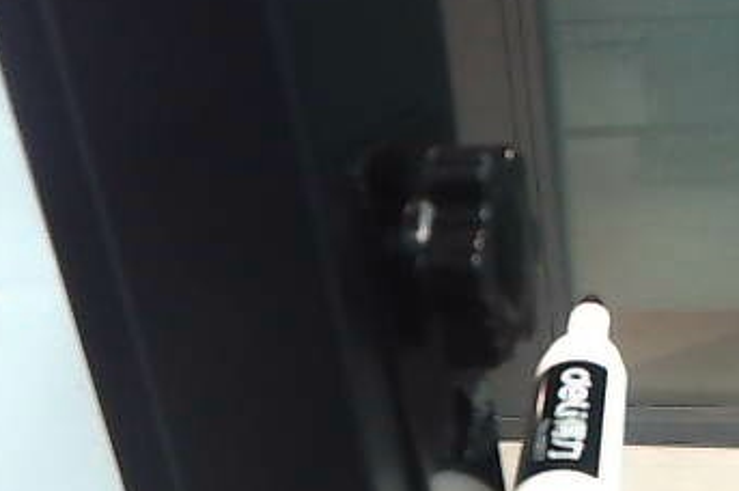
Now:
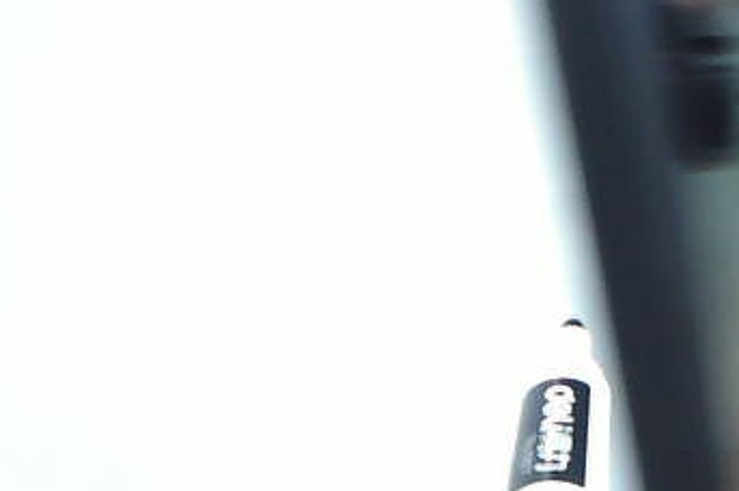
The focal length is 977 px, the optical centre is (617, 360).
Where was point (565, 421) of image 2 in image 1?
moved
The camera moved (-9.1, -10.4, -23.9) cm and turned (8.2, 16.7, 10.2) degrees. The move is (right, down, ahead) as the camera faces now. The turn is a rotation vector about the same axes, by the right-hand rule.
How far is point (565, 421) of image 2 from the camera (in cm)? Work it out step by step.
Match in image 1: it moved, so can't triangulate
Estimated depth ≈ 12.7 cm
